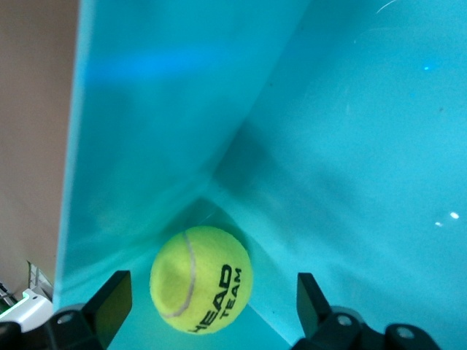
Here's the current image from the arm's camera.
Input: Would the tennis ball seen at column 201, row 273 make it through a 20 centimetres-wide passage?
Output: Yep
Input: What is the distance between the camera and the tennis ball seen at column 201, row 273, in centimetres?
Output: 15.6 centimetres
